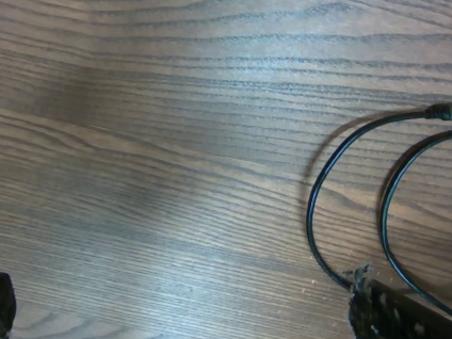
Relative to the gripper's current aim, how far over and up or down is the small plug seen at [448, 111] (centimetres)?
18.7 to the right, then 0.2 up

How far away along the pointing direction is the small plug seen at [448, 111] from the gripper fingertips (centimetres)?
16.8

